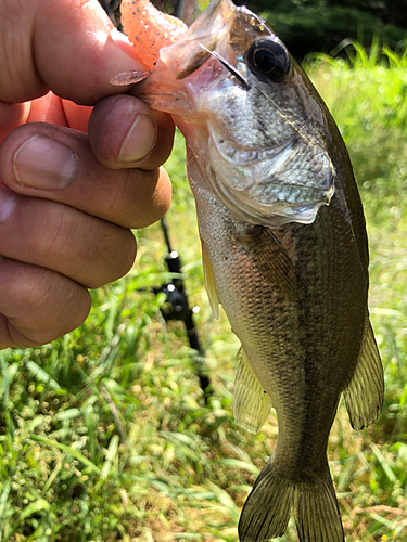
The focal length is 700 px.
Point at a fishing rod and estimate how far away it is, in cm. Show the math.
Pixel: (182, 306)
Opposite edges: (161, 219), (206, 399)
Apparent span = sqrt((206 - 161)**2 + (399 - 219)**2) = 186 px
Real span ~ 30.0 cm
Distance = focal length * real span / apparent span = 700 * 30.0 / 186 = 112.9 cm
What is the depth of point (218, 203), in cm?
58.2
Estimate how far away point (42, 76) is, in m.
0.59
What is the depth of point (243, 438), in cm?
109.8
